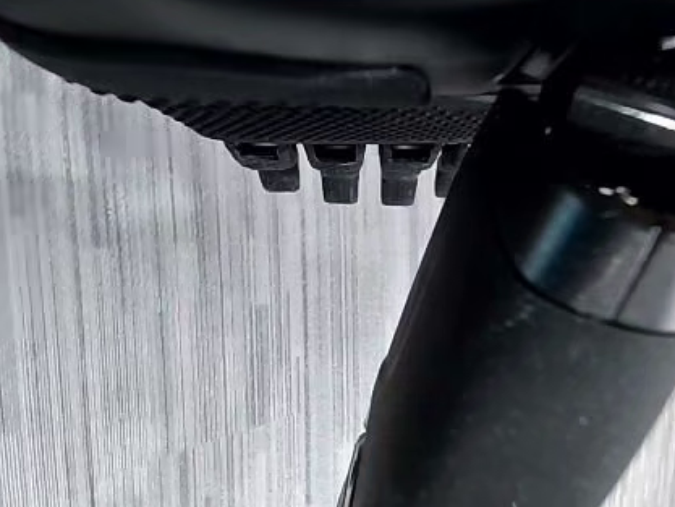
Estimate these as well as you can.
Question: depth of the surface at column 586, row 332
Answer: Approximately 5.6 cm.

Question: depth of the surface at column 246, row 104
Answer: Approximately 8.1 cm.

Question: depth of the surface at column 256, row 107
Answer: Approximately 8.8 cm.

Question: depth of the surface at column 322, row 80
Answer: Approximately 6.2 cm.

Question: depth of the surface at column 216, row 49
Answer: Approximately 5.9 cm.

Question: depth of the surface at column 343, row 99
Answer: Approximately 6.5 cm.

